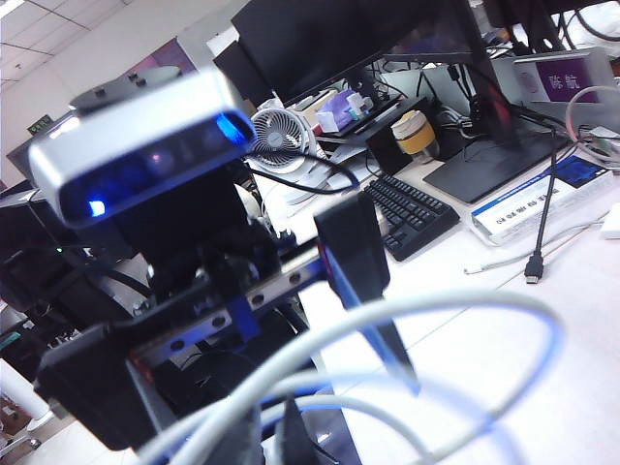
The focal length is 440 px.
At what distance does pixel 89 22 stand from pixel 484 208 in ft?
18.80

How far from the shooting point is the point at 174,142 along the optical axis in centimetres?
14.4

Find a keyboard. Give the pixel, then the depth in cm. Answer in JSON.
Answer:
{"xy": [407, 214], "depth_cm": 84.4}

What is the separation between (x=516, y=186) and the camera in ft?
2.50

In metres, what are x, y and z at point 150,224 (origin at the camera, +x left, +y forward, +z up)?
(0.072, 0.192, 0.003)

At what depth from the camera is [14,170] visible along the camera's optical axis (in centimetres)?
505.1

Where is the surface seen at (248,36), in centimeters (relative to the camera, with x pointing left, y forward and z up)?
(21.2, 140.0, 61.7)

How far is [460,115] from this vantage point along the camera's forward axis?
1.08 meters

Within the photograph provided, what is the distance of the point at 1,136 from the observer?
5171 millimetres

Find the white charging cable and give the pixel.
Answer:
[426, 310]

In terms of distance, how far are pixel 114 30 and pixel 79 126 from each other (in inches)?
234.55

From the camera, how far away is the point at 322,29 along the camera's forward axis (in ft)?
3.92

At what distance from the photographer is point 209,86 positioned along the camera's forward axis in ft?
0.49

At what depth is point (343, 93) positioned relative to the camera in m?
1.32

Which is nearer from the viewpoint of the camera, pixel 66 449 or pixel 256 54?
pixel 256 54

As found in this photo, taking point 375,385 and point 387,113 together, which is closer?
point 375,385

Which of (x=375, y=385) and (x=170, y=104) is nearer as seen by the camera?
(x=170, y=104)

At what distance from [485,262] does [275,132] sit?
0.91 m

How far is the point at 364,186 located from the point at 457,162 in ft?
0.98
